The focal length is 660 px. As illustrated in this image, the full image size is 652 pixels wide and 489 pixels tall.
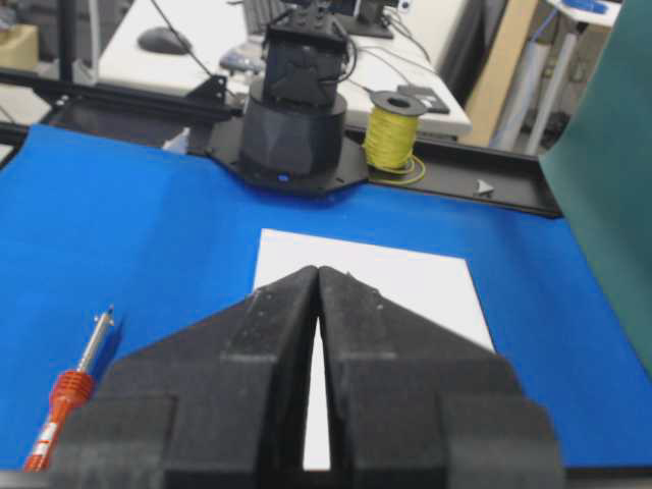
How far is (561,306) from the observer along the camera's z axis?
0.53m

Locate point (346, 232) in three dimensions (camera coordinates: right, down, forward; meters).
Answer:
(0.022, -0.017, 0.562)

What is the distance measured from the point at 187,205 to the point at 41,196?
4.74 inches

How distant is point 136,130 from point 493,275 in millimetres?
420

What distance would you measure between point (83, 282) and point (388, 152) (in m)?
0.35

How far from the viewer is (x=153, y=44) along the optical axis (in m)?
1.08

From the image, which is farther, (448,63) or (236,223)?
(448,63)

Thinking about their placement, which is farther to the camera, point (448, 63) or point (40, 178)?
point (448, 63)

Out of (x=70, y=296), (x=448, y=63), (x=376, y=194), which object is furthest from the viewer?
(x=448, y=63)

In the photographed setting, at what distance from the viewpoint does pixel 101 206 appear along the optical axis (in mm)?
547

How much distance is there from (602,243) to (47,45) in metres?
2.69

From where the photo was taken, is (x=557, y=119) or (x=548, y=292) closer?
(x=548, y=292)

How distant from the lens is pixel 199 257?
497mm

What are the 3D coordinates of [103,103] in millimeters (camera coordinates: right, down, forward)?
(-257, -177, 780)

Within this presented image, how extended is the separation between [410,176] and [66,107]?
0.41 m

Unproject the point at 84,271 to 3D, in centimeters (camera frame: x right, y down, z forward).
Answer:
(-16.8, 1.3, 46.8)

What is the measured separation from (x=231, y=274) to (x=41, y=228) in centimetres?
15.6

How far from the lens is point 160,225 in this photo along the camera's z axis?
53.0cm

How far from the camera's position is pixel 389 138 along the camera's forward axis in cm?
67.5

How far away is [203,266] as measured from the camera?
0.49 meters

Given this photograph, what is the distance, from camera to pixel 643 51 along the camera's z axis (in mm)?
494

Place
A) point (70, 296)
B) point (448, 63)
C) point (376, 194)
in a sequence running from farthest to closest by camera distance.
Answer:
point (448, 63) → point (376, 194) → point (70, 296)

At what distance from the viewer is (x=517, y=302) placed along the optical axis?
0.52 meters
